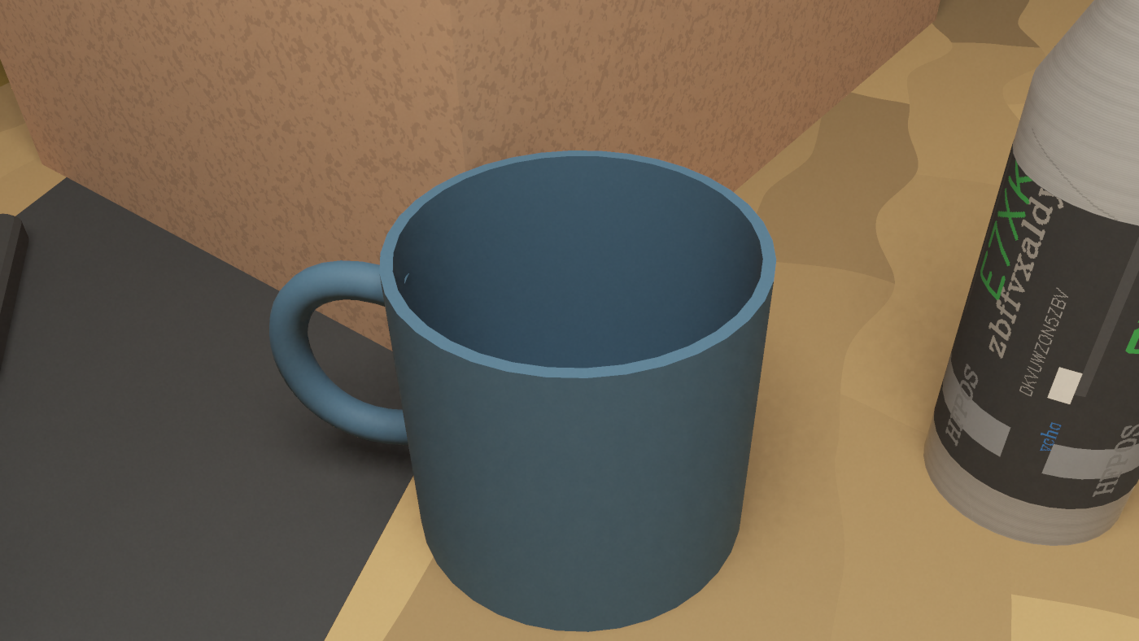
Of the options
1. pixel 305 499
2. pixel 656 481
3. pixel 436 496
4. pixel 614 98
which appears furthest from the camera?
pixel 614 98

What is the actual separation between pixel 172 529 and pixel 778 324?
0.20 metres

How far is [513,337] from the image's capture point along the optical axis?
29.7cm

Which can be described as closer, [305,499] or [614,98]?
[305,499]

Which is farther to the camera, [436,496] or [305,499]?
[305,499]

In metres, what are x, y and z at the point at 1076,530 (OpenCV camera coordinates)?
(0.135, 0.056, 0.263)

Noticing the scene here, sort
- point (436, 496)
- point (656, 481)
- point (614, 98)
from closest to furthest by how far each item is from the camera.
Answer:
point (656, 481) < point (436, 496) < point (614, 98)

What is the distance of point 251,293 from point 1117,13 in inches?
11.14

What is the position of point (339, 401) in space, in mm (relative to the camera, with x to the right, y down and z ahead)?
(-63, 22, 272)

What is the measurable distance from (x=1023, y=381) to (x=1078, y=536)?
5.5 centimetres

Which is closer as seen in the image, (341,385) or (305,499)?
(305,499)

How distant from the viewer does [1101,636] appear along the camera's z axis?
9.65 inches

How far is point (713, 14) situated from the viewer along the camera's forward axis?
0.34 metres

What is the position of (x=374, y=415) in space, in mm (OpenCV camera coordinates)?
(-54, 26, 274)

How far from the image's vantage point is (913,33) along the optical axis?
1.724ft

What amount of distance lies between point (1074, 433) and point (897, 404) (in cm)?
7.2

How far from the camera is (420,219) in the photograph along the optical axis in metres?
0.25

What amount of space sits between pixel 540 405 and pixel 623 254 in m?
0.09

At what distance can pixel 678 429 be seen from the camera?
211mm

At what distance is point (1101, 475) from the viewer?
25.0 cm

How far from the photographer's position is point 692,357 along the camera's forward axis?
200 mm

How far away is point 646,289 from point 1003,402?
0.324 feet

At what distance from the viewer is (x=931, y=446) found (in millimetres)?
284
